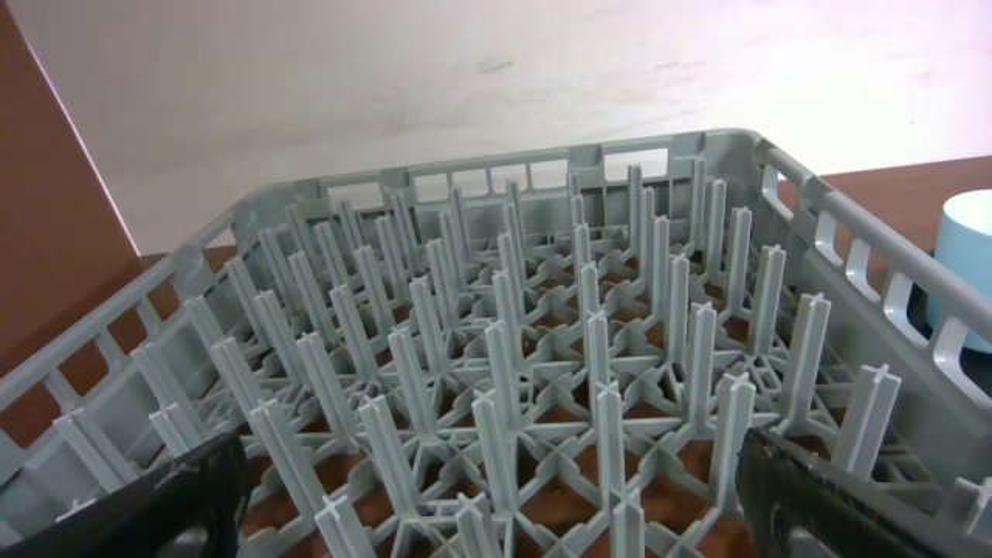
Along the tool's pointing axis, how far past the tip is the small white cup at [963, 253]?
7.7 inches.
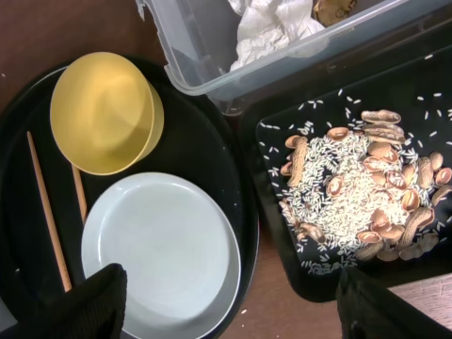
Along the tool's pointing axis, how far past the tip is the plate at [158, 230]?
8.2 inches.
